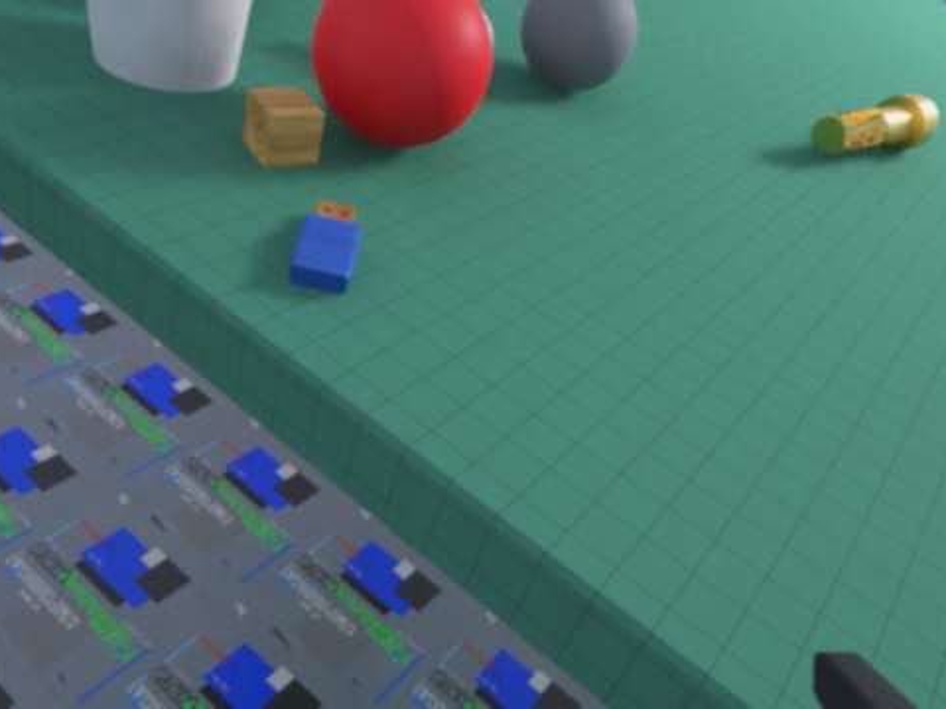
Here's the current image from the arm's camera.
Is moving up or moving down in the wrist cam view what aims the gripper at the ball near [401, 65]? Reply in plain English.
Looks like up.
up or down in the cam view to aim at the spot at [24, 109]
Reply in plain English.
Direction: up.
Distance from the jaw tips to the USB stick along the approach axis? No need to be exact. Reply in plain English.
152mm in the pointing direction.
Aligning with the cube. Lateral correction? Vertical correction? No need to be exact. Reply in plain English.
Adjust 57mm left and 100mm up.
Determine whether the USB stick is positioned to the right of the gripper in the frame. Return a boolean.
false
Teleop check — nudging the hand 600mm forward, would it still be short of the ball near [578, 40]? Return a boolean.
false
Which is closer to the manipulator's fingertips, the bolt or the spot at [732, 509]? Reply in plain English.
That's the spot at [732, 509].
